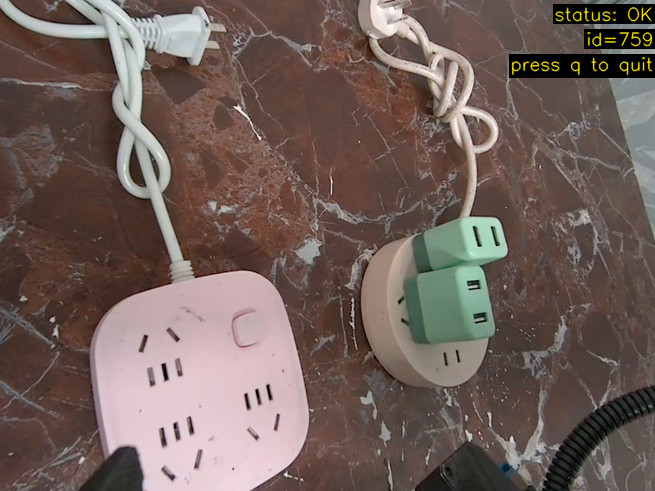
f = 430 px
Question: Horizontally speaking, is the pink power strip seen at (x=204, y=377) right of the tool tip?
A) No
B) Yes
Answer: A

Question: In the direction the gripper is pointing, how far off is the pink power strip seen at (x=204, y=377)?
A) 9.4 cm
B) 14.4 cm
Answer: A

